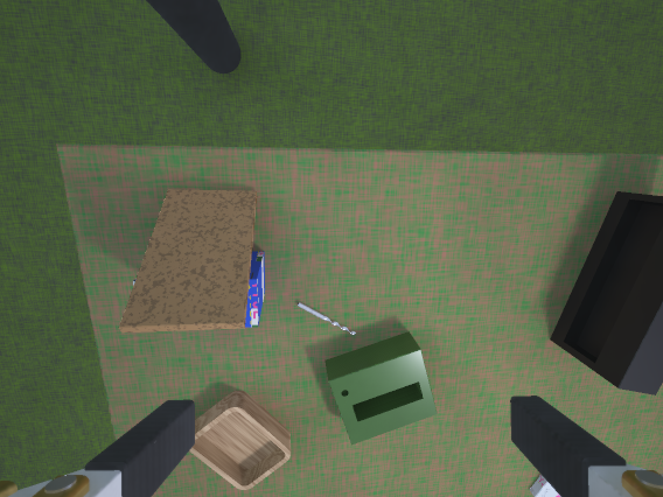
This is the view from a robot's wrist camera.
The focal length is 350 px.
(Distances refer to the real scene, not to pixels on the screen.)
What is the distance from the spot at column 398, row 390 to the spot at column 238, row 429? 14.7 cm
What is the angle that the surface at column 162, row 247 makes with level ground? 57 degrees
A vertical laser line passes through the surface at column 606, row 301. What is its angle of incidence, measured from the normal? 90 degrees
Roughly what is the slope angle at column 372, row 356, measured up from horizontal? 90 degrees
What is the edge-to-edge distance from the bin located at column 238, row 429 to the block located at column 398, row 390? 5.3 cm
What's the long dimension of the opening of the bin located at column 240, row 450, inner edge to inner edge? 6.6 cm
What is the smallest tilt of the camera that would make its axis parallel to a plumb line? 16 degrees
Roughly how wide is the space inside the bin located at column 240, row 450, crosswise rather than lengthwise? 4.9 cm
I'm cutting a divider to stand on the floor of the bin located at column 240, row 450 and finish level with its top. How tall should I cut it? 1.7 cm
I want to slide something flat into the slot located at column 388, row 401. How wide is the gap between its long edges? 1.8 cm
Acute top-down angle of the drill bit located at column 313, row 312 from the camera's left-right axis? 33 degrees
